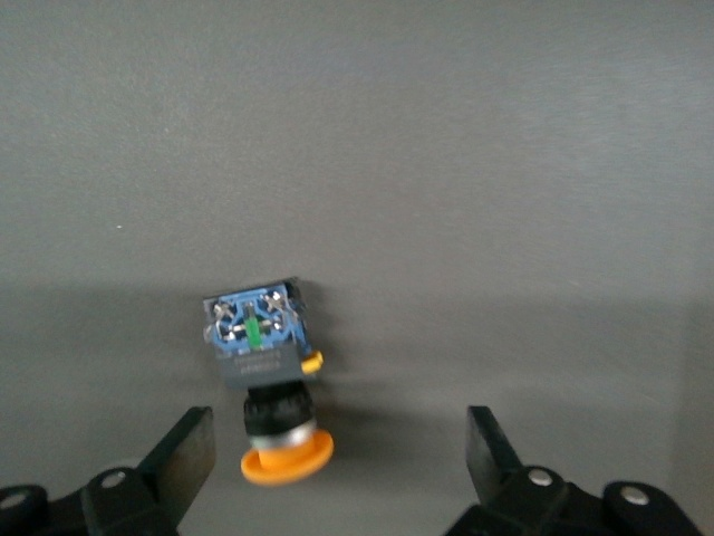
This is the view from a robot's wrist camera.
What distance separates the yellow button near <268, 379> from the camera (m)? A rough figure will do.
0.17 m

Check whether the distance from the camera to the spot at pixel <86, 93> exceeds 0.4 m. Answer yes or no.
No

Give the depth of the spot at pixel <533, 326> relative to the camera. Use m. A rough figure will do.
0.19 m

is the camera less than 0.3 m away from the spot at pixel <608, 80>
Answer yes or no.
Yes

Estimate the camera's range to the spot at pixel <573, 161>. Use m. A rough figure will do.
0.19 m

